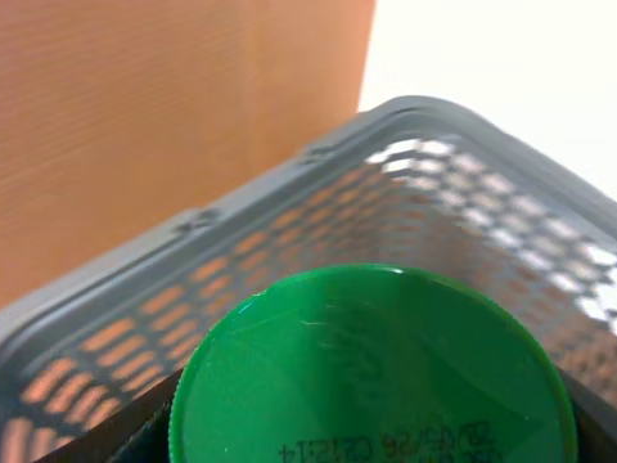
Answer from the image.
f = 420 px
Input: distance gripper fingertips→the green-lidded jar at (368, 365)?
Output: Approx. 0.029m
